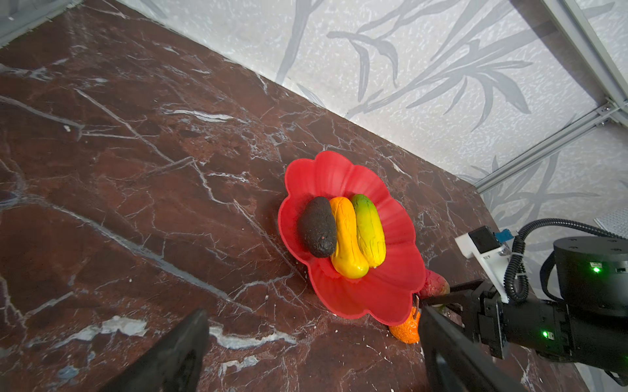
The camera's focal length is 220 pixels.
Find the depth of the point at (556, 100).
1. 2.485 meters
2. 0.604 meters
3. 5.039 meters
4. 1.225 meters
2

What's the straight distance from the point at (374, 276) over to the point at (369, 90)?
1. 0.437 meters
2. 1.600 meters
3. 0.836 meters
1

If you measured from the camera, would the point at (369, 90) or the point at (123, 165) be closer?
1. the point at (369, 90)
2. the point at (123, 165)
2

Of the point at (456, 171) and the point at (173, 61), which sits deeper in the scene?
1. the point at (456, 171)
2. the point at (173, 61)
1

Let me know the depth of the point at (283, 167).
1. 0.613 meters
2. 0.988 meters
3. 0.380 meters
3

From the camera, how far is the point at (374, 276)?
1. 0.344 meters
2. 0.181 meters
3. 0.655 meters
1

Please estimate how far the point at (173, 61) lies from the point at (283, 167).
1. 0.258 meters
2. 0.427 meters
1

